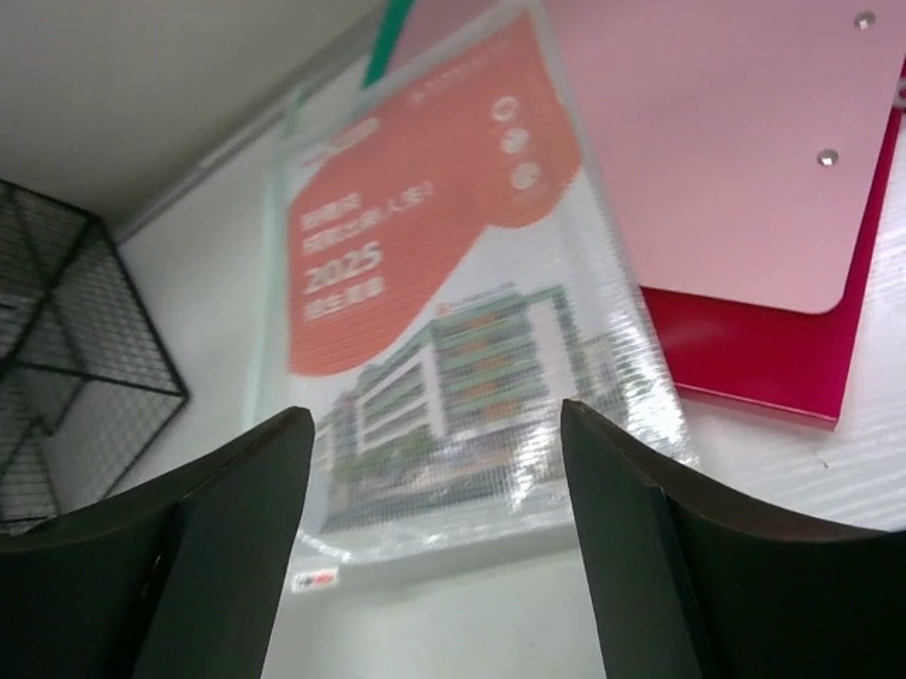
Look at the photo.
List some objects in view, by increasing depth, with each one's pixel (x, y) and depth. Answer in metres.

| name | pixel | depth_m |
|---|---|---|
| pink clipboard | [738, 147] | 0.262 |
| black wire mesh basket | [53, 408] | 0.592 |

